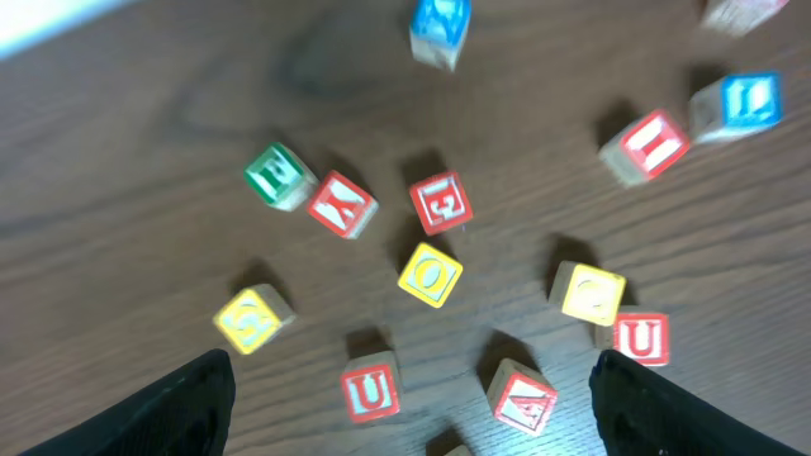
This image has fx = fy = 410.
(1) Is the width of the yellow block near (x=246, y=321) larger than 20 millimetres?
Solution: Yes
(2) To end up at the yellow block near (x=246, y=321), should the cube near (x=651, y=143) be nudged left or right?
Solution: Left
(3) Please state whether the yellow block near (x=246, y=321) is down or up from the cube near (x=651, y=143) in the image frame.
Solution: Down
